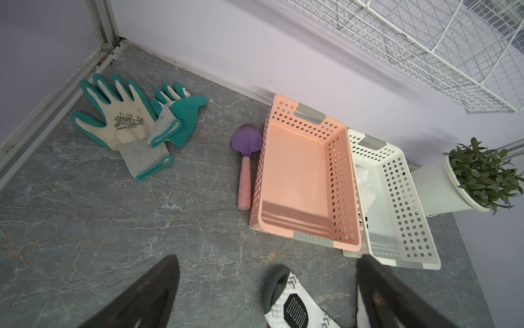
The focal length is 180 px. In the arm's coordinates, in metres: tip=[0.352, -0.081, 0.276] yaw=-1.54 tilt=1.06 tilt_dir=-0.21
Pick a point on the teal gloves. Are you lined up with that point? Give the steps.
Teal gloves: pixel (124, 122)
Going straight down, the gripper lands at: (202, 275)
Gap right in the picture: about -0.182 m
Gap up in the picture: about 0.231 m
Picture right, in the arm's axes = (cos(yaw), sin(yaw)) = (cos(-1.54), sin(-1.54)) = (0.031, -1.000)
Picture up, in the arm's axes = (-sin(yaw), cos(yaw)) = (1.000, 0.031)
Move = gap right * picture right + gap up * picture up = -0.182 * (0.031, -1.000) + 0.231 * (1.000, 0.031) = (0.225, 0.189) m
New position = tip + move = (0.352, -0.081) + (0.225, 0.189) = (0.577, 0.108) m
Length of the move = sqrt(0.225^2 + 0.189^2) = 0.294 m
Lined up (within 0.02 m)? 0.294 >= 0.02, so no
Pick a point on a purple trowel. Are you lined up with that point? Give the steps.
Purple trowel: pixel (246, 158)
Going straight down, the gripper lands at: (202, 275)
Gap right in the picture: about 0.053 m
Gap up in the picture: about 0.202 m
Picture right, in the arm's axes = (cos(yaw), sin(yaw)) = (cos(-1.54), sin(-1.54)) = (0.031, -1.000)
Picture up, in the arm's axes = (-sin(yaw), cos(yaw)) = (1.000, 0.031)
Move = gap right * picture right + gap up * picture up = 0.053 * (0.031, -1.000) + 0.202 * (1.000, 0.031) = (0.204, -0.047) m
New position = tip + move = (0.352, -0.081) + (0.204, -0.047) = (0.556, -0.128) m
Length of the move = sqrt(0.204^2 + (-0.047)^2) = 0.209 m
Lined up (within 0.02 m)? 0.209 >= 0.02, so no
